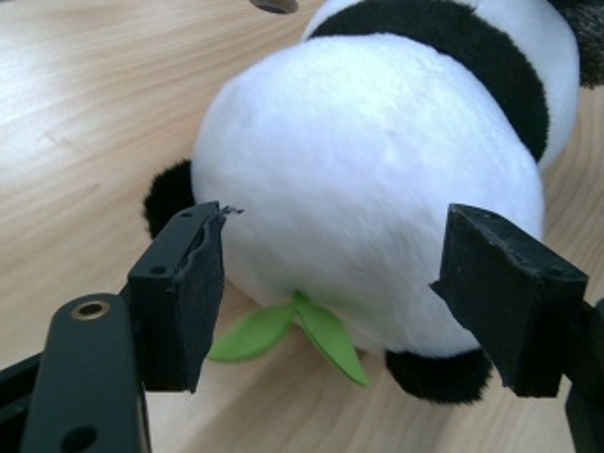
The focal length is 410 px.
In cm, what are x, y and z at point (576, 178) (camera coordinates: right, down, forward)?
(21.3, -3.7, 32.0)

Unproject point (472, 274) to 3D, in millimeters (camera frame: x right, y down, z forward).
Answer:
(38, 11, 92)

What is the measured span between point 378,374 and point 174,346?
13.5cm

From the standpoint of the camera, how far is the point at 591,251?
27.3 centimetres

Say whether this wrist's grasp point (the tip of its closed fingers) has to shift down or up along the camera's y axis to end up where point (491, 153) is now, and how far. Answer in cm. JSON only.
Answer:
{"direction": "up", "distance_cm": 2.7}

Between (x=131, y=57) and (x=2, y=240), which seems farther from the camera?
(x=131, y=57)

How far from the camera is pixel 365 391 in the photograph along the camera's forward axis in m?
0.181

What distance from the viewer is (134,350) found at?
0.062m

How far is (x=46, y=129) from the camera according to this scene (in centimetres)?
22.9

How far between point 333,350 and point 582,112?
381mm

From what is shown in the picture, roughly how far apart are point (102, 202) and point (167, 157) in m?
0.047

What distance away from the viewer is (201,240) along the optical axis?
0.295 feet

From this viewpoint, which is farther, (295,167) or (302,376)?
(302,376)

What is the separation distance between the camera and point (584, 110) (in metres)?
0.390

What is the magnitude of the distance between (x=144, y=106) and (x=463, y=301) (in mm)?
232

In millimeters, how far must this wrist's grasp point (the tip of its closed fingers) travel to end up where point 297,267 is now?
37

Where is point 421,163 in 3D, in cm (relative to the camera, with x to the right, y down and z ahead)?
(3.9, -2.0, 13.3)

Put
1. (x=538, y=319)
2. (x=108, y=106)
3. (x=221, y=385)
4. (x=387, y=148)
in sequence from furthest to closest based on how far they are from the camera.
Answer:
(x=108, y=106)
(x=221, y=385)
(x=387, y=148)
(x=538, y=319)

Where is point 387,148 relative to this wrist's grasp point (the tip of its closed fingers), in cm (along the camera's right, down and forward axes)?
(2.0, -2.7, 2.1)

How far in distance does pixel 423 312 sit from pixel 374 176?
0.049 metres

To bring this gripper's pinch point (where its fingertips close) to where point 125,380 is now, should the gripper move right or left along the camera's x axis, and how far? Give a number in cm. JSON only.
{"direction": "left", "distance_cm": 3.1}

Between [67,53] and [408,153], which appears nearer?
[408,153]

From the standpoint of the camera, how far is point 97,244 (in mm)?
194

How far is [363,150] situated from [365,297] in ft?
0.166

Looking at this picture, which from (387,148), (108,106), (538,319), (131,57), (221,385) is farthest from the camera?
(131,57)

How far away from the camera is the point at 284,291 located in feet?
0.512

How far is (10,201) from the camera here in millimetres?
197
